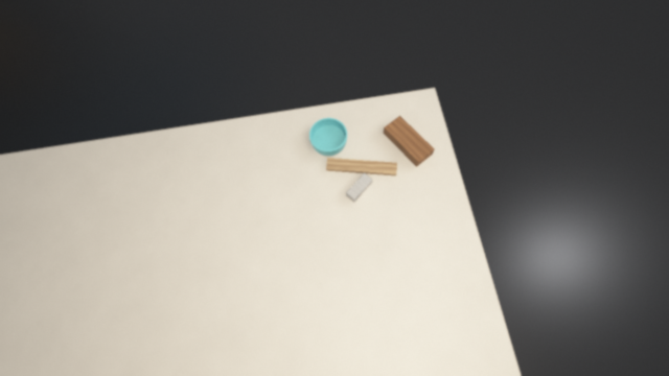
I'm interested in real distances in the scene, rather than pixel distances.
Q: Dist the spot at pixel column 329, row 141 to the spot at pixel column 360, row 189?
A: 11.6 cm.
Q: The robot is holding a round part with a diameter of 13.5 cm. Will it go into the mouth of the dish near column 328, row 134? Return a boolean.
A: False
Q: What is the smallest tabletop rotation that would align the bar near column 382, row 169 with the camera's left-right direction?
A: 6°.
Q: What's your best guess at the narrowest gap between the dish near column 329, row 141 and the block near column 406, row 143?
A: 6.7 cm.
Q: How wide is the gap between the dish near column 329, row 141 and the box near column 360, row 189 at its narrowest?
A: 6.3 cm.
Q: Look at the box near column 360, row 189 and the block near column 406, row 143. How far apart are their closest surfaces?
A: 8.1 cm.
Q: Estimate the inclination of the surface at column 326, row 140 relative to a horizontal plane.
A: 0°.
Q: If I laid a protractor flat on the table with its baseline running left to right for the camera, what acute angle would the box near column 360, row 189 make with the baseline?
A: 49°.
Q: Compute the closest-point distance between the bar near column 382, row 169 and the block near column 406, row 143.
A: 2.4 cm.
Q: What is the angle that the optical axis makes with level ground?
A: 68°.
